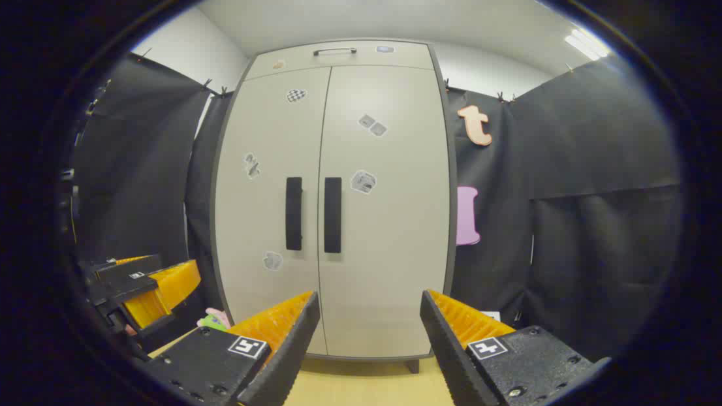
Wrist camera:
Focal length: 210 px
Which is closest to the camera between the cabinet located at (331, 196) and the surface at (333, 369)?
the cabinet located at (331, 196)
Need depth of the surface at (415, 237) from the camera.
37.7 centimeters
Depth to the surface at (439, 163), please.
38.1 centimeters
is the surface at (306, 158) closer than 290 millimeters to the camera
nope
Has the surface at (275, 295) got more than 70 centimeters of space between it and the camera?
nope
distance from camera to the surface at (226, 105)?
93.8 centimeters
